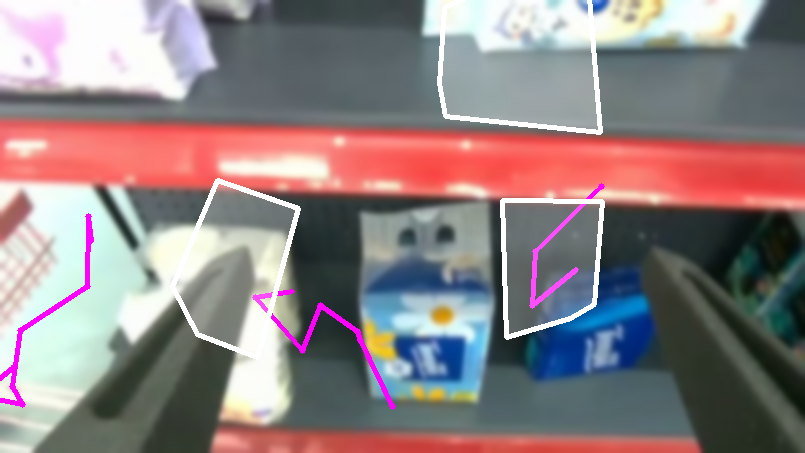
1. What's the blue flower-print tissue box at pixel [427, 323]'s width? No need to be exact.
about 132 millimetres
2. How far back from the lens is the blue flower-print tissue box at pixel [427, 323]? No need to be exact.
about 550 millimetres
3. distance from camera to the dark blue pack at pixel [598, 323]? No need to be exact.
about 603 millimetres
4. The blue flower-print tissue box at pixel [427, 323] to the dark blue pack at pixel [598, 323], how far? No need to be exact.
about 202 millimetres
